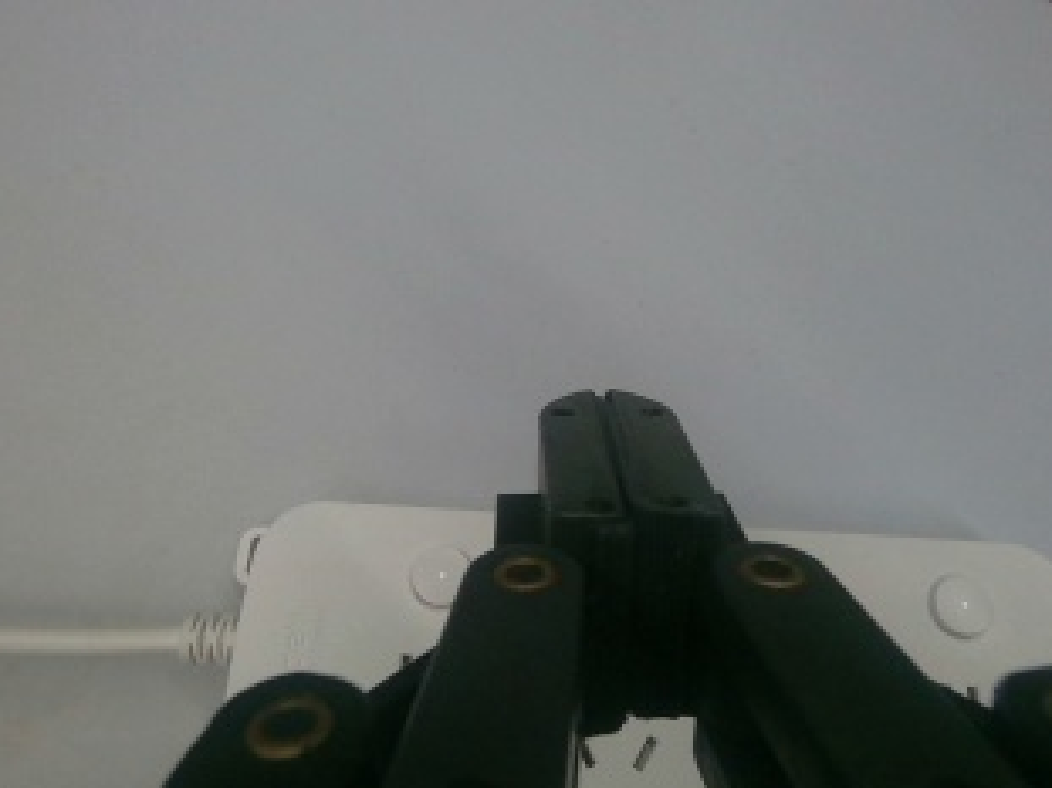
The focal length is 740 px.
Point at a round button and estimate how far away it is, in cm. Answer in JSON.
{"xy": [962, 607], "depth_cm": 17.5}
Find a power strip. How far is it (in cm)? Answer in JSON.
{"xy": [350, 573], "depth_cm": 17.5}
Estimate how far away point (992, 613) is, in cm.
17.6
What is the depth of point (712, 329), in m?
0.238
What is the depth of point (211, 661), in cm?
17.7
